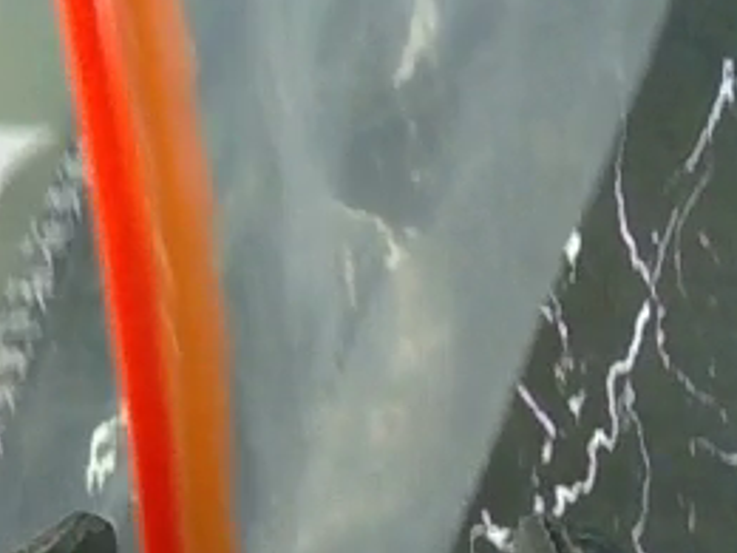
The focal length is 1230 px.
Please give distance of pixel (358, 409) from pixel (537, 457). Measure in millimetres. A rough figure will do. Say it as you would aloud. Answer: Sixty-two millimetres.
By what amount is pixel (358, 409) deeper than pixel (673, 404), in millimetres? A rough figure will do. Say it as you would aloud. Answer: Sixty-two millimetres.
Next, the distance between pixel (378, 492) and pixel (673, 404). Measure in millimetres. A rough figure will do. Say it as you would aloud. Answer: Ninety-seven millimetres.
Work out how far pixel (12, 72) is from the camera's viewpoint. Measure in millimetres. A rough figure will do. Say it as you would aloud. Answer: Four hundred ten millimetres.
What's the camera's distance to pixel (537, 457), in millimetres? A rough figure will do. Say it as you would aloud. Answer: Three hundred twenty-six millimetres.
Compute the depth of pixel (718, 259) in camera coordinates. Measure in millimetres. A rough figure will do. Say it as you would aloud. Answer: Two hundred ninety-nine millimetres.
